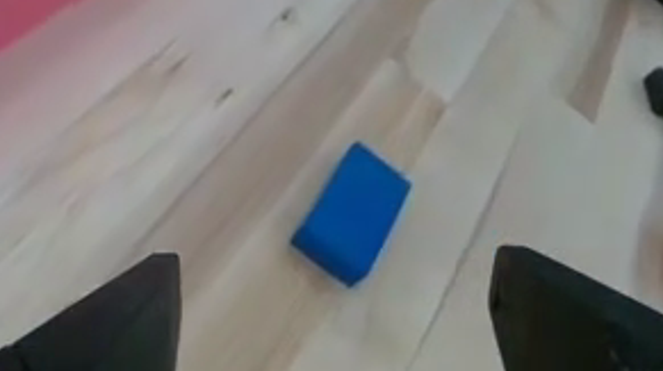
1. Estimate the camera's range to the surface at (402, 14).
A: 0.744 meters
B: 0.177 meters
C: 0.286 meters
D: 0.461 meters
D
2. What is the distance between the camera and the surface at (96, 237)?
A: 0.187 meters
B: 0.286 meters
B
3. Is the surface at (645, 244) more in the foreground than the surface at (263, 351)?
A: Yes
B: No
B
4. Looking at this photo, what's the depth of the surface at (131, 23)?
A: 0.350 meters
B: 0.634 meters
A
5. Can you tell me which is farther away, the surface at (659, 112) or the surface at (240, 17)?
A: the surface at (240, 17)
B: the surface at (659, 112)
B
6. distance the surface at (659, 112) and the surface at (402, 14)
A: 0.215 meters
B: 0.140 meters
A
